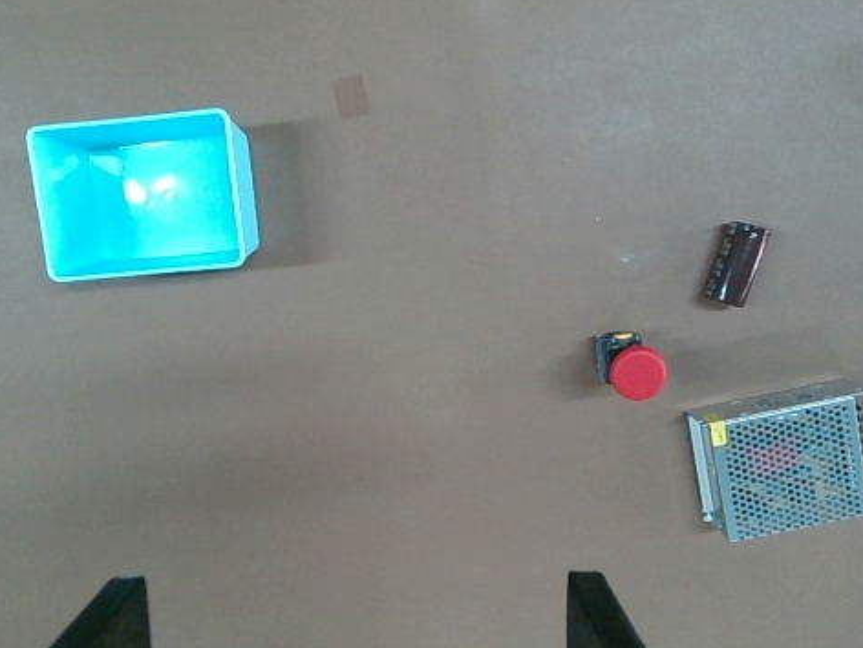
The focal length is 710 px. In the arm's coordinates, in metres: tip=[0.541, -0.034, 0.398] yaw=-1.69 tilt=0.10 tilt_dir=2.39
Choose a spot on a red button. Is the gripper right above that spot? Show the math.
Red button: pixel (639, 374)
Going straight down, the gripper lands at: (422, 316)
Error right in the picture ≈ 0.154 m
Error up in the picture ≈ -0.032 m
Picture right, in the arm's axes = (cos(yaw), sin(yaw)) = (cos(-1.69), sin(-1.69)) = (-0.119, -0.993)
Picture up, in the arm's axes = (-sin(yaw), cos(yaw)) = (0.993, -0.119)
Move = error right × picture right + error up × picture up = 0.154 × (-0.119, -0.993) + (-0.032) × (0.993, -0.119) = (-0.050, -0.149) m
New position = tip + move = (0.541, -0.034) + (-0.050, -0.149) = (0.491, -0.183) m
Distance to move = √((-0.050)² + (-0.149)²) = 0.157 m
Lined up (within 0.02 m)? 0.157 ≥ 0.02, so no
